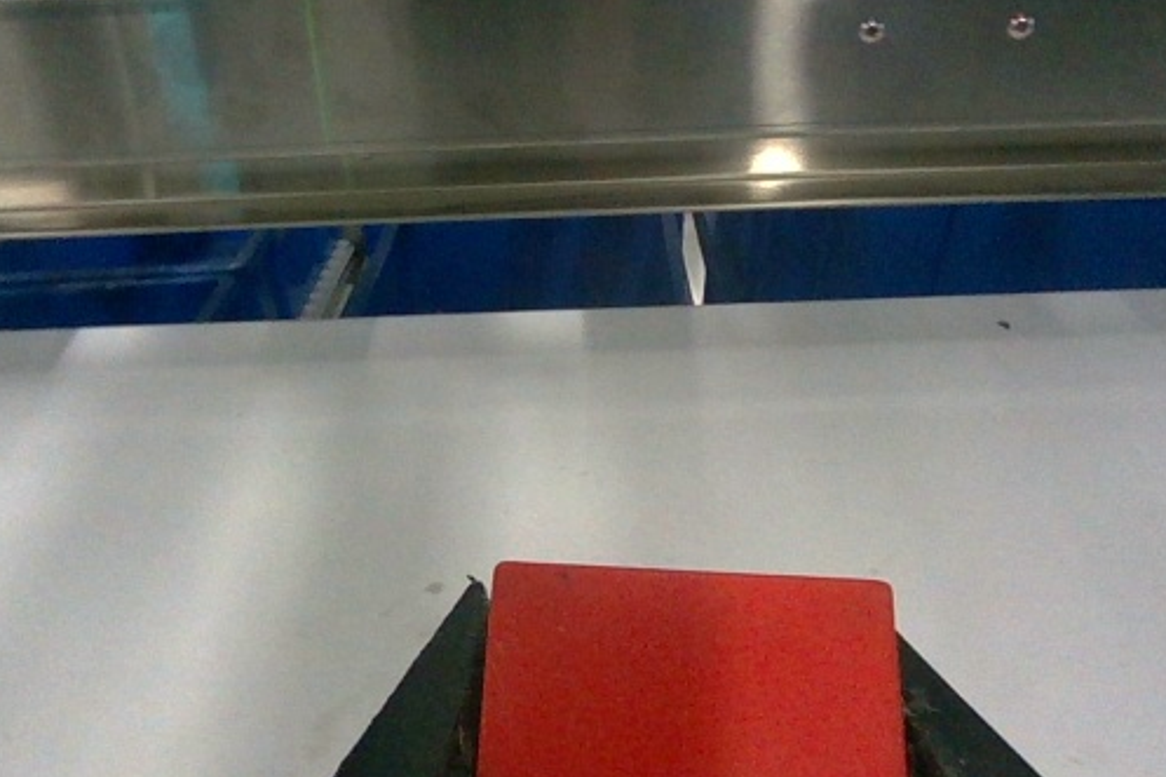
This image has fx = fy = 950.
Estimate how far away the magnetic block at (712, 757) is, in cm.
7.8
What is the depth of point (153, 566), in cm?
37.9
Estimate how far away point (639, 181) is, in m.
0.400
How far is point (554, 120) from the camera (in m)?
0.383
